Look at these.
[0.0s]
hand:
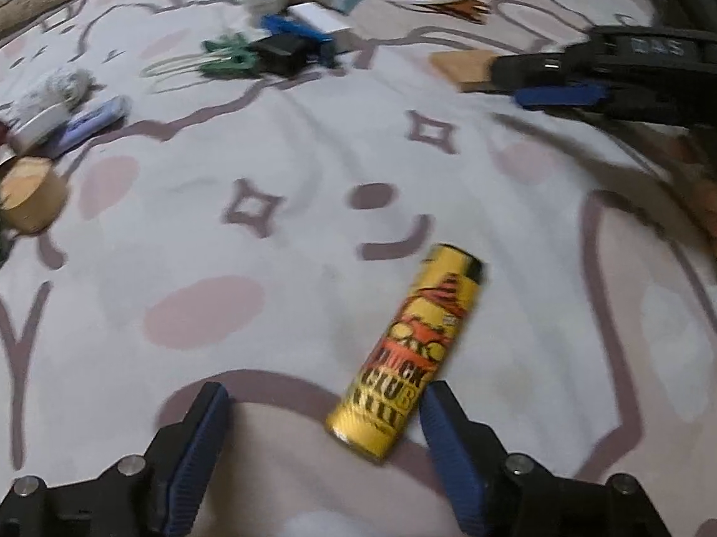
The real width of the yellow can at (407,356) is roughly 22 millimetres.
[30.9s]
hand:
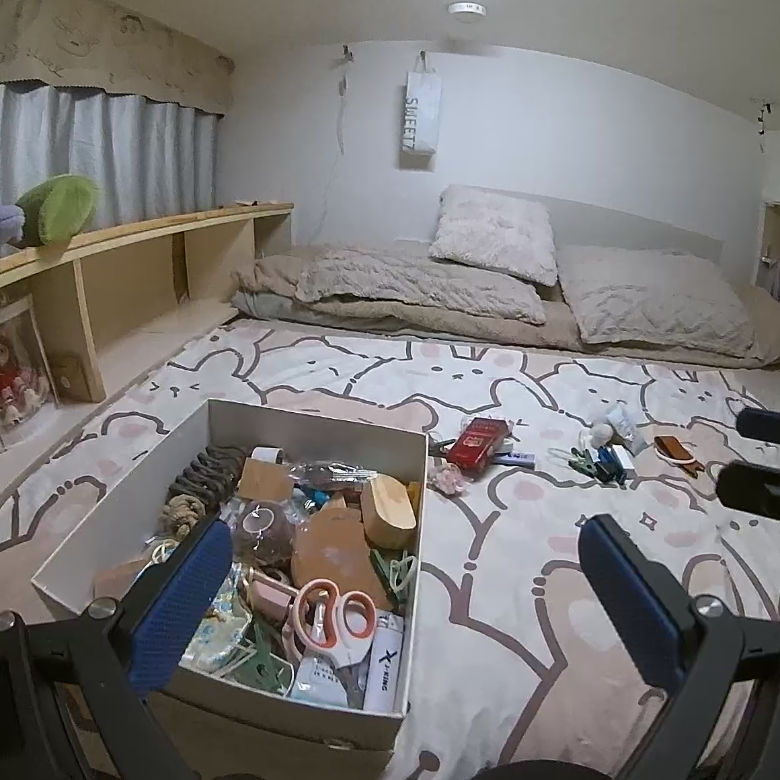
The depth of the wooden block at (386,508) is 349 millimetres.
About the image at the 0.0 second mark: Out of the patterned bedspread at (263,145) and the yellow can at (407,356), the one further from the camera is the patterned bedspread.
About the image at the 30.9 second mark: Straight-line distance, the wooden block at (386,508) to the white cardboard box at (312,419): 149 millimetres.
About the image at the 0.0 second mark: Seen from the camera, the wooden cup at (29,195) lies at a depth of 163 millimetres.
